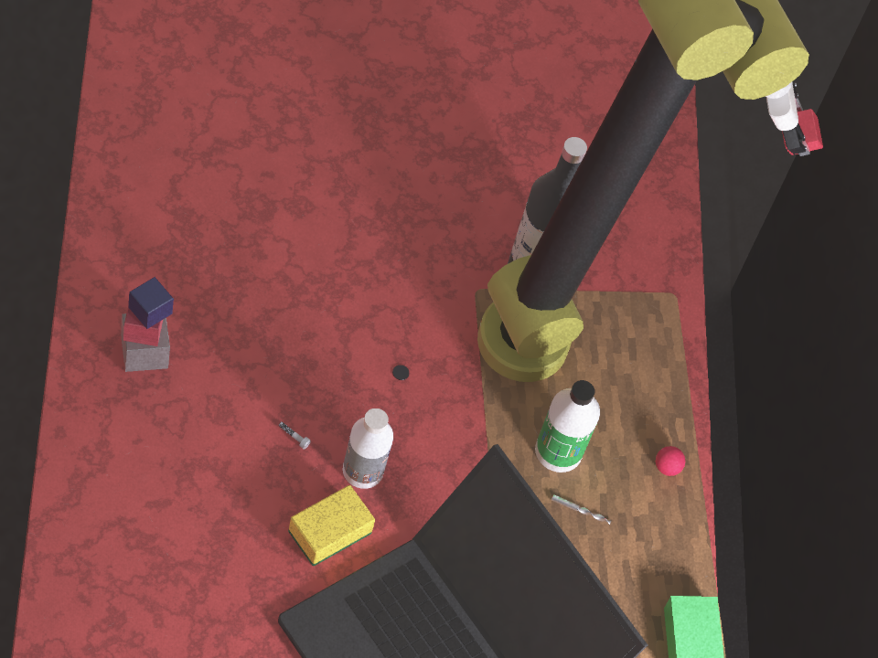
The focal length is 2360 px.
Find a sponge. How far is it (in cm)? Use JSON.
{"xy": [331, 525], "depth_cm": 300.6}
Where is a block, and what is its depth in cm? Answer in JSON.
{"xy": [151, 302], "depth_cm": 301.7}
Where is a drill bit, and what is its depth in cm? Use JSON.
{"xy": [578, 508], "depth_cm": 310.8}
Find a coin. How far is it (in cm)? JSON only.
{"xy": [401, 372], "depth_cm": 318.1}
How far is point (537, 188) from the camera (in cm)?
312.4
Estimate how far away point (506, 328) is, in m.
3.149
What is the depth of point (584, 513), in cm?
310.9
